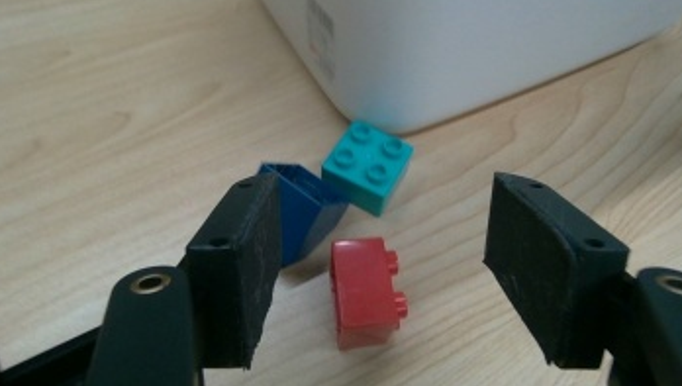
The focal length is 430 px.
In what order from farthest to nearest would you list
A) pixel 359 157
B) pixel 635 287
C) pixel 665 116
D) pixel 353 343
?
pixel 665 116 → pixel 359 157 → pixel 353 343 → pixel 635 287

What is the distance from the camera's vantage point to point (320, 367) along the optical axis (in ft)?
0.53

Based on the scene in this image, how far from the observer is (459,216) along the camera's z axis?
0.652 feet

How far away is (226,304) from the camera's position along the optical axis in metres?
0.07

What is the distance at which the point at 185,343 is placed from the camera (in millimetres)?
57

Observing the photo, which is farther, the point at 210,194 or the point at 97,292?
the point at 210,194

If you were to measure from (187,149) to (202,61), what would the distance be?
0.209 feet

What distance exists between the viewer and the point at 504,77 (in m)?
0.21

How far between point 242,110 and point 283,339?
121 mm

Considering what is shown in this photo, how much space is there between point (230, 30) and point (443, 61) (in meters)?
0.15

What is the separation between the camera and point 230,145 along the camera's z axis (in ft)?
0.70

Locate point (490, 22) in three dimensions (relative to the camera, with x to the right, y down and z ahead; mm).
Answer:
(59, -68, 166)

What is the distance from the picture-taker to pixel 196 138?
215mm

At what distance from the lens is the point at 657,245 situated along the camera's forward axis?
0.643ft

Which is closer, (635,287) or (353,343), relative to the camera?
(635,287)

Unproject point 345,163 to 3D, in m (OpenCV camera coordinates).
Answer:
(0.002, -0.013, 0.184)

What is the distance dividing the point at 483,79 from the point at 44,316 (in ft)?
0.69

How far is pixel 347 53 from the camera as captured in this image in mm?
175

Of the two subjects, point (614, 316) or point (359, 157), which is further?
point (359, 157)

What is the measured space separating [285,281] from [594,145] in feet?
0.58

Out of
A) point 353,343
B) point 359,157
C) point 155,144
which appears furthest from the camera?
point 155,144

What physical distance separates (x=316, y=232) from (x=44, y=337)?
0.11 metres

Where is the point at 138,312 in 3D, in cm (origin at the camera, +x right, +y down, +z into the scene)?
(-3.0, 1.7, 6.2)
